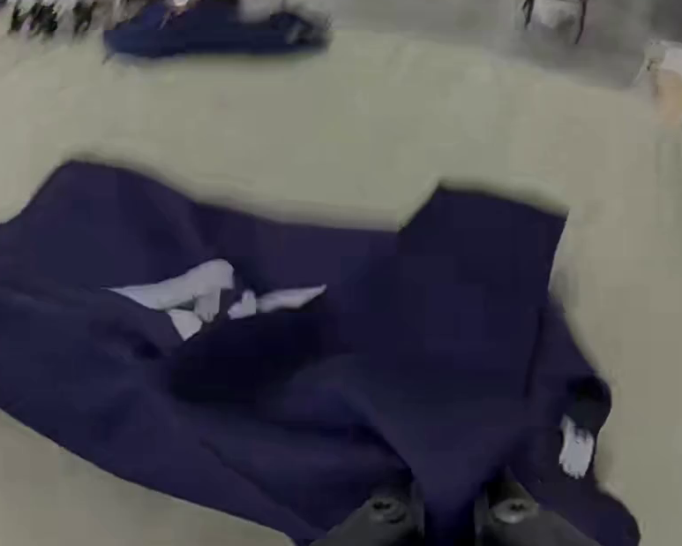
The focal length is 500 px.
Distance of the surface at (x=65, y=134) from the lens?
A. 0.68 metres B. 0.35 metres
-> A
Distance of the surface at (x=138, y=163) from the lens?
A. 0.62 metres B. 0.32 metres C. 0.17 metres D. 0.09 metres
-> A
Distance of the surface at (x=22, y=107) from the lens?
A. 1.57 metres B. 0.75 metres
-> B
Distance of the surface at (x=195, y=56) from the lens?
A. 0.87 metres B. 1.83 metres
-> A
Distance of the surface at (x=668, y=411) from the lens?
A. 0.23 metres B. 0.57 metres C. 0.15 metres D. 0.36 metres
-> D
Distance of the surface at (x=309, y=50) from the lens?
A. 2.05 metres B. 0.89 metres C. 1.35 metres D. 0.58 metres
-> B
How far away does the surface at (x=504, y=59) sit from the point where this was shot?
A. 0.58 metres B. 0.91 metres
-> B
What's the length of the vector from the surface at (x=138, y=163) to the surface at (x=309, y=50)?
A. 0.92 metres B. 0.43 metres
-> B
